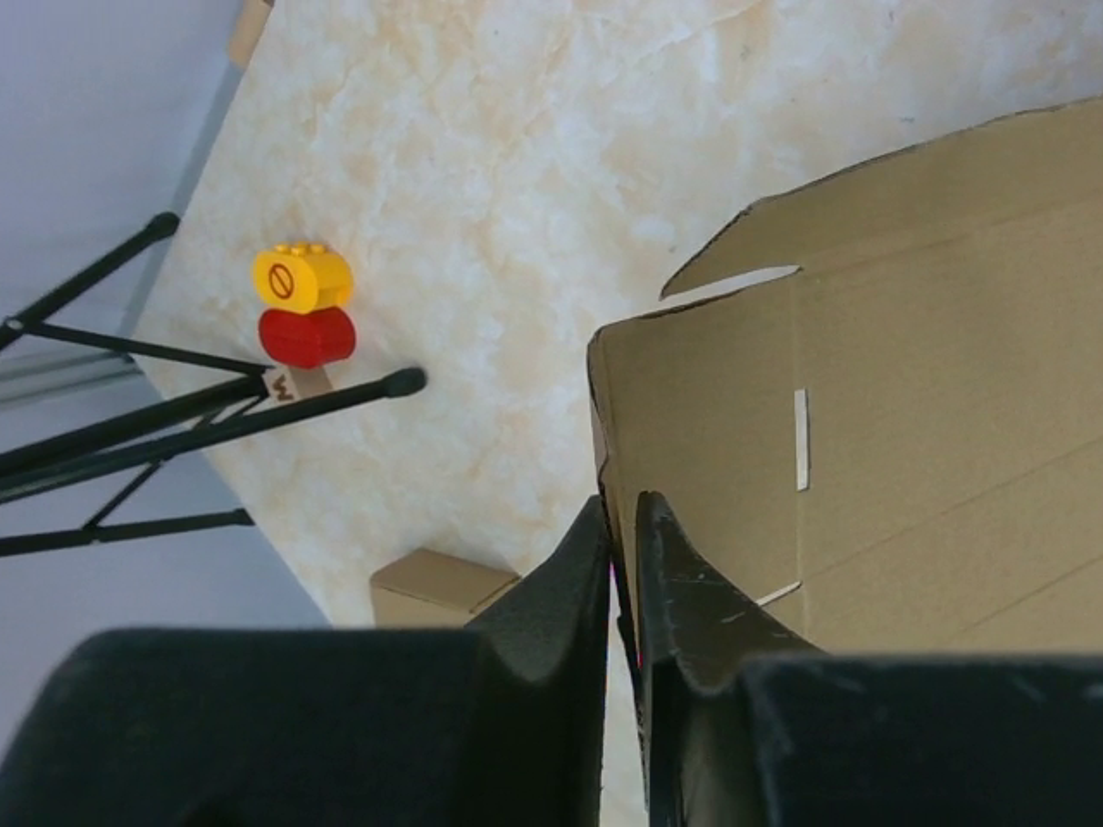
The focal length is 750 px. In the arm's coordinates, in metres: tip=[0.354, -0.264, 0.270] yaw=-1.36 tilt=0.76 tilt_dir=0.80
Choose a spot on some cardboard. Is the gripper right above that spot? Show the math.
Cardboard: pixel (1074, 262)
Where the gripper would land: (675, 475)
Error right in the picture ≈ 0.078 m
Error up in the picture ≈ 0.045 m
Picture right, in the arm's axes = (cos(yaw), sin(yaw)) = (cos(-1.36), sin(-1.36)) = (0.209, -0.978)
Picture up, in the arm's axes = (-sin(yaw), cos(yaw)) = (0.978, 0.209)
Move = error right × picture right + error up × picture up = 0.078 × (0.209, -0.978) + 0.045 × (0.978, 0.209) = (0.060, -0.067) m
Goal = tip + move = (0.354, -0.264) + (0.060, -0.067) = (0.414, -0.331) m
Length of the move = √(0.060² + (-0.067)²) = 0.090 m
Lined up (within 0.02 m)? 0.090 ≥ 0.02, so no
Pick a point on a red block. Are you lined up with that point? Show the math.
Red block: pixel (307, 340)
Where the gripper would land: (675, 475)
Error right in the picture ≈ -0.360 m
Error up in the picture ≈ -0.025 m (as if seen from straight overhead; perspective puts the point's pixel above the landing spot)
Picture right, in the arm's axes = (cos(yaw), sin(yaw)) = (cos(-1.36), sin(-1.36)) = (0.209, -0.978)
Picture up, in the arm's axes = (-sin(yaw), cos(yaw)) = (0.978, 0.209)
Move = error right × picture right + error up × picture up = -0.360 × (0.209, -0.978) + (-0.025) × (0.978, 0.209) = (-0.100, 0.347) m
Goal = tip + move = (0.354, -0.264) + (-0.100, 0.347) = (0.254, 0.083) m
Length of the move = √((-0.100)² + 0.347²) = 0.361 m
Lined up (within 0.02 m)? 0.361 ≥ 0.02, so no
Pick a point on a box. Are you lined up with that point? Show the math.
Box: pixel (435, 590)
Where the gripper would land: (675, 475)
Error right in the picture ≈ -0.260 m
Error up in the picture ≈ -0.186 m
Picture right, in the arm's axes = (cos(yaw), sin(yaw)) = (cos(-1.36), sin(-1.36)) = (0.209, -0.978)
Picture up, in the arm's axes = (-sin(yaw), cos(yaw)) = (0.978, 0.209)
Move = error right × picture right + error up × picture up = -0.260 × (0.209, -0.978) + (-0.186) × (0.978, 0.209) = (-0.236, 0.215) m
Goal = tip + move = (0.354, -0.264) + (-0.236, 0.215) = (0.118, -0.049) m
Length of the move = √((-0.236)² + 0.215²) = 0.319 m
Lined up (within 0.02 m)? 0.319 ≥ 0.02, so no
